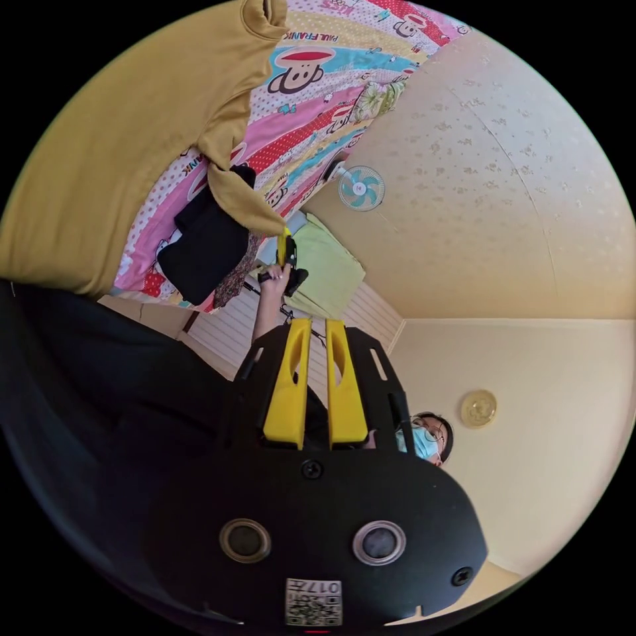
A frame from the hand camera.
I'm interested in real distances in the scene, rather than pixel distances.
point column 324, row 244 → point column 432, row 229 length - 4.1 ft.
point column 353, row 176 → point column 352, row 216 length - 2.4 ft.
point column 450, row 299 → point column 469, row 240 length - 3.2 ft.
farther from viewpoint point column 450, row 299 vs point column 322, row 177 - Point column 450, row 299.
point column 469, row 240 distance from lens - 4.1 ft.
